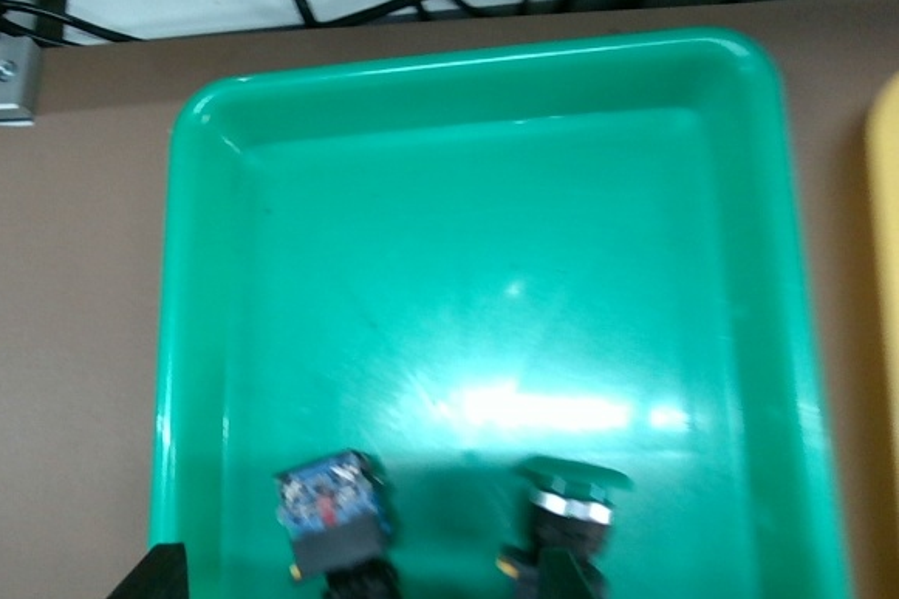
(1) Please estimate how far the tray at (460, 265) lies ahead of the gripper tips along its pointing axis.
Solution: about 106 millimetres
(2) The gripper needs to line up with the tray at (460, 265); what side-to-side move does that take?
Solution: 34 millimetres to the right
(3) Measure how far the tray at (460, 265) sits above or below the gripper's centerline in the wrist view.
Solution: 83 millimetres up
